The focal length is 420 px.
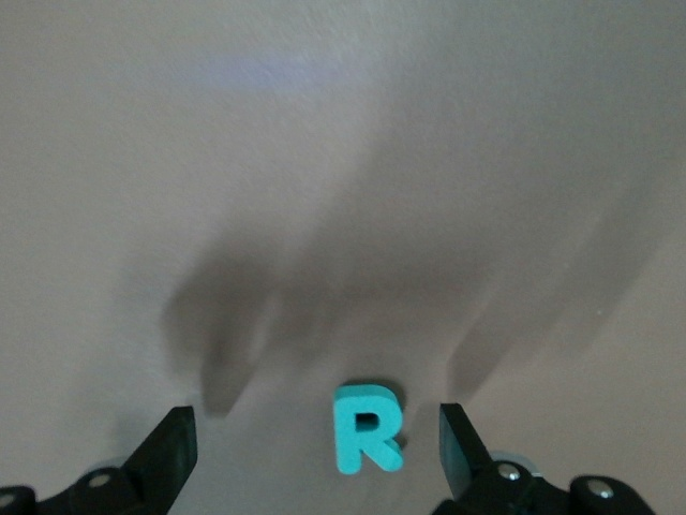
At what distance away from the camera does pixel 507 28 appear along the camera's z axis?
0.427 feet

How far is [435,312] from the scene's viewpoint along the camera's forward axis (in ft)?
0.502

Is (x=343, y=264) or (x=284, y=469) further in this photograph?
(x=284, y=469)

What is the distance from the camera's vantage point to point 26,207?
139mm

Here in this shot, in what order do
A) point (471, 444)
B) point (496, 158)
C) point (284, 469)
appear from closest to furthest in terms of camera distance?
point (471, 444), point (496, 158), point (284, 469)

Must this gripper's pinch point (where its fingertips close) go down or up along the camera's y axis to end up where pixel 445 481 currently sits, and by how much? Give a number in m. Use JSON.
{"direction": "down", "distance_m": 0.033}

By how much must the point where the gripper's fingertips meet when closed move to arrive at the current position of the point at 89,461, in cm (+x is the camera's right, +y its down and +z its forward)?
(-9.2, 2.2, 0.1)

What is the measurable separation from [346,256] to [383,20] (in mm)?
77

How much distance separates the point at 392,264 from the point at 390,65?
66 mm

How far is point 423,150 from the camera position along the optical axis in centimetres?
13.9

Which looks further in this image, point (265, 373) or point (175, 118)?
point (265, 373)

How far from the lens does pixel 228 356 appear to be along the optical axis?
0.155 m

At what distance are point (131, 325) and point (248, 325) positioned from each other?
0.043 m

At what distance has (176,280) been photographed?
0.483ft

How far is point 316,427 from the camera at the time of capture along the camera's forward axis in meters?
0.163

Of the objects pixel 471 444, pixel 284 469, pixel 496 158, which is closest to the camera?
pixel 471 444

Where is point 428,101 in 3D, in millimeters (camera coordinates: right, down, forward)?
(27, -51, 135)

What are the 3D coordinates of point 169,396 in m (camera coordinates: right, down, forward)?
(-0.068, 0.053, 0.158)

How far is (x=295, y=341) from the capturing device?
15.4 centimetres

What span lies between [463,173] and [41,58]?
0.458ft

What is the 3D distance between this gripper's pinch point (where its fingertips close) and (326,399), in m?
0.007

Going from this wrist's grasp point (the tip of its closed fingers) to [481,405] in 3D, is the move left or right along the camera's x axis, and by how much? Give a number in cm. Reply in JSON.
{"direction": "right", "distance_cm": 6.5}

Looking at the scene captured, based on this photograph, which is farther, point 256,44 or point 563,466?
point 563,466

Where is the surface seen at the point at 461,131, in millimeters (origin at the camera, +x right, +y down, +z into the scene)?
(39, -42, 138)

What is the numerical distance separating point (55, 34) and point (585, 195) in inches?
7.11

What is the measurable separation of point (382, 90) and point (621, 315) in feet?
0.400

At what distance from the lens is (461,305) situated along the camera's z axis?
0.153 metres
